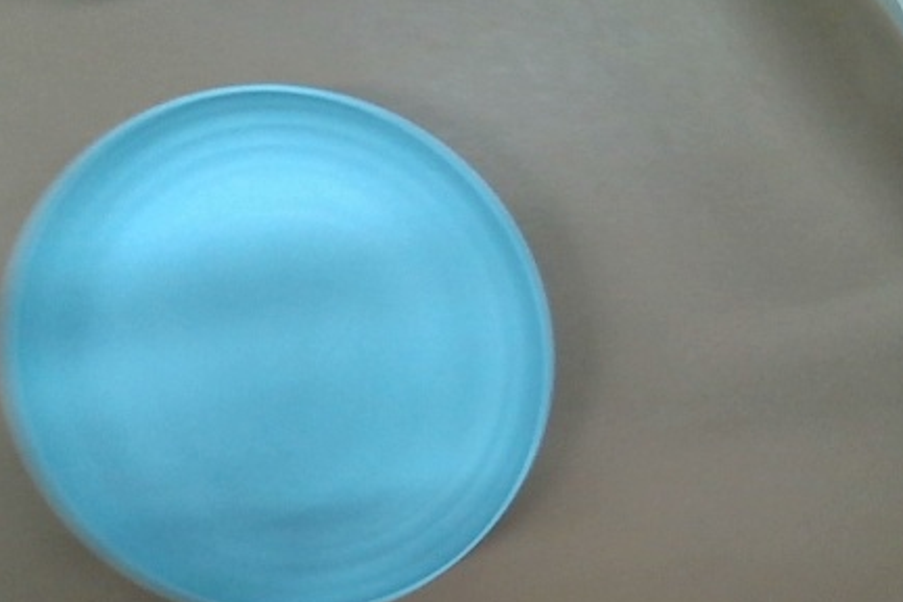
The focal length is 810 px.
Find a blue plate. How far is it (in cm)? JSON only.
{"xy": [279, 352], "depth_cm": 30.7}
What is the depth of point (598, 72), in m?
0.28
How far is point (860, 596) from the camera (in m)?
0.34
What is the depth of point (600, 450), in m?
0.32
